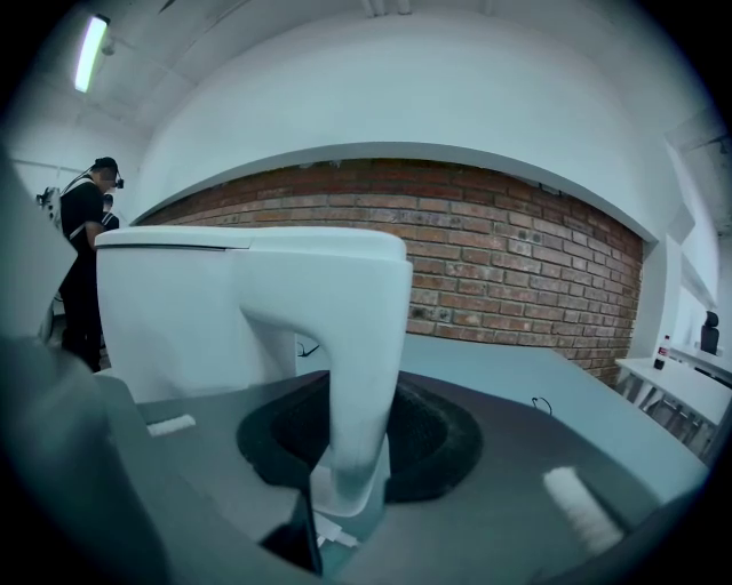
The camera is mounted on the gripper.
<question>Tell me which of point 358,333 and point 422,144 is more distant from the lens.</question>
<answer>point 422,144</answer>
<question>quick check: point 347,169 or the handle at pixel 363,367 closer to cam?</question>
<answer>handle at pixel 363,367</answer>
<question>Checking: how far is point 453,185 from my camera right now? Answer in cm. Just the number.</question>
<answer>55.6</answer>
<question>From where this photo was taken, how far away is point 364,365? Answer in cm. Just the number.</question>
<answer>6.8</answer>
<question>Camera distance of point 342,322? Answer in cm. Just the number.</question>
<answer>6.6</answer>
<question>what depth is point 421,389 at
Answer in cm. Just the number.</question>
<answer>7.5</answer>
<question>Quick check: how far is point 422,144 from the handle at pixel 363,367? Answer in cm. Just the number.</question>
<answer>66.1</answer>
